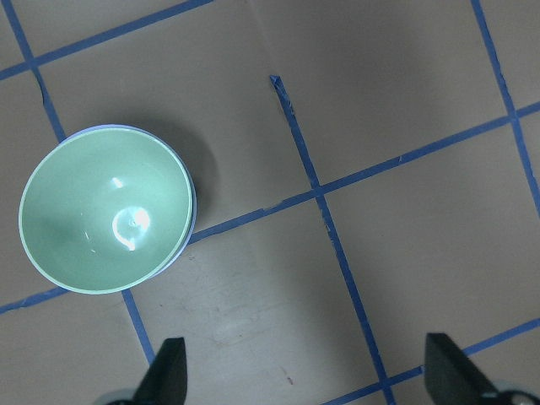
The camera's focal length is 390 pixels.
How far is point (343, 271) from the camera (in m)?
0.448
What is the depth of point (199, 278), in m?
0.440
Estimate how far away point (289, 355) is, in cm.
45.1
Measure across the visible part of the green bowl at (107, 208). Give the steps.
True size ≈ 14.6 cm
Edge pixels: (69, 137), (141, 281)
Apparent size = √((141 - 69)² + (281 - 137)²) = 161 px
